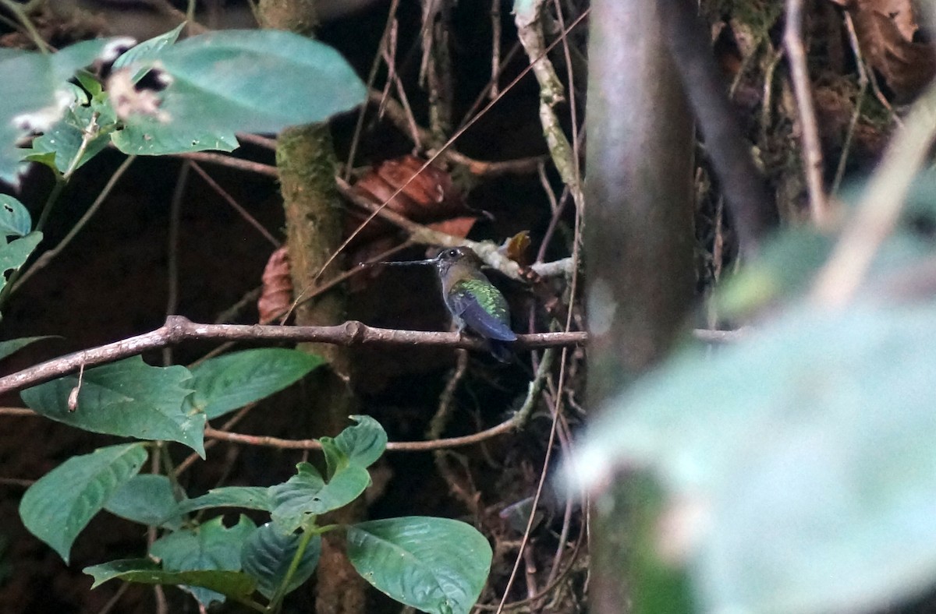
[request] Find the distance between the spot at pixel column 618, row 237 and the camera. In inches, please.
[reply] The z-distance from the camera to the spot at pixel column 618, row 237 is 19.3 inches.
[request] How far is the spot at pixel column 618, row 237 located from the spot at pixel column 662, row 316, in inches?
[reply] Measured point to point, the spot at pixel column 618, row 237 and the spot at pixel column 662, row 316 are 1.4 inches apart.
[request] Say the depth of the large green leaf located at column 249, row 84. In inches, please.
[reply] The z-distance from the camera to the large green leaf located at column 249, row 84 is 18.8 inches.
[request] Which is at a greater distance from the camera, the spot at pixel column 754, row 370 or the spot at pixel column 662, row 316?
[reply] Out of the spot at pixel column 754, row 370 and the spot at pixel column 662, row 316, the one further from the camera is the spot at pixel column 662, row 316.
[request] How far is the large green leaf located at column 249, row 84 from the spot at pixel column 778, row 442, in inches?
[reply] Between the large green leaf located at column 249, row 84 and the spot at pixel column 778, row 442, the distance is 9.3 inches.
